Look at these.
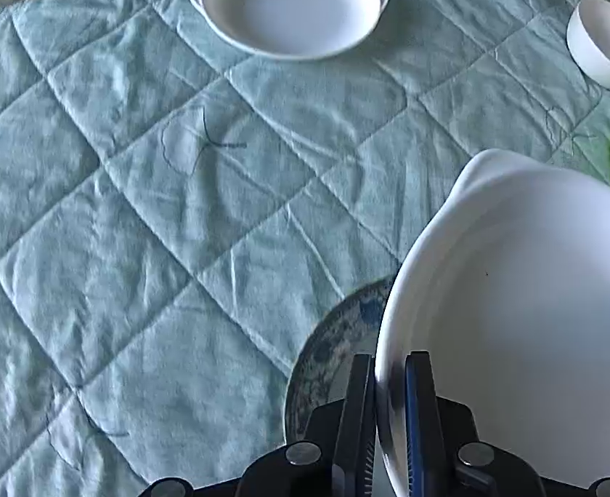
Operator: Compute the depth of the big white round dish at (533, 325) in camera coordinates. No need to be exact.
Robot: It's roughly 14 centimetres from the lens.
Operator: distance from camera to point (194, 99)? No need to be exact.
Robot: 30 centimetres or so.
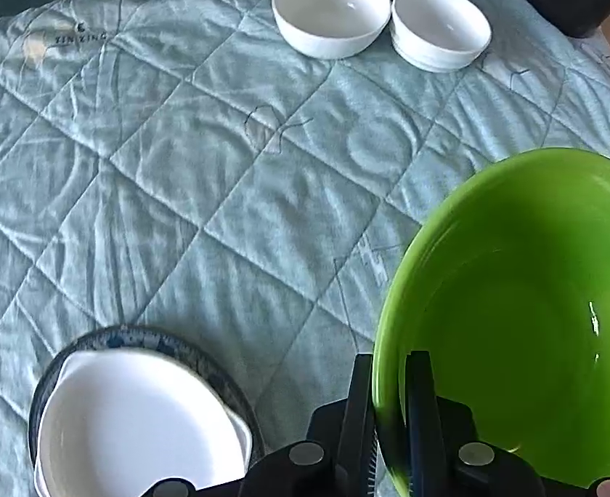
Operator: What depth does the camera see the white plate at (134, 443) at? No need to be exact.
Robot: It's roughly 28 centimetres from the lens.
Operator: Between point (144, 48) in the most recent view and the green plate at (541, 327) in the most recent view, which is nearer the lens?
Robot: I'd say the green plate at (541, 327) in the most recent view.
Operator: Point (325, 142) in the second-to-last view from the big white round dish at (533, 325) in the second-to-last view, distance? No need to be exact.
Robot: I get 21 centimetres.
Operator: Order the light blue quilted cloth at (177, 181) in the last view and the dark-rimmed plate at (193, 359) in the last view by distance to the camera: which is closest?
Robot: The dark-rimmed plate, I think.
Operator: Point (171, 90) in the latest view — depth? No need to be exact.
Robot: Estimated at 38 centimetres.
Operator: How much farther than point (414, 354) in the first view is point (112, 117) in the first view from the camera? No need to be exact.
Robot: Around 18 centimetres deeper.
